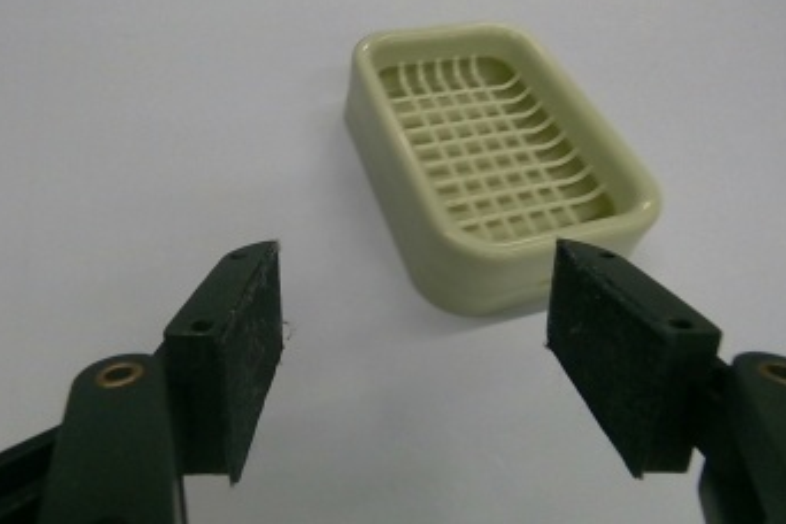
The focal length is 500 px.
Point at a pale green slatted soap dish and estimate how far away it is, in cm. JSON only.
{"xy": [502, 168], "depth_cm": 19.2}
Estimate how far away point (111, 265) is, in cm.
17.1
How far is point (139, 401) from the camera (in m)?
0.062
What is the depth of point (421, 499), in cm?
13.7
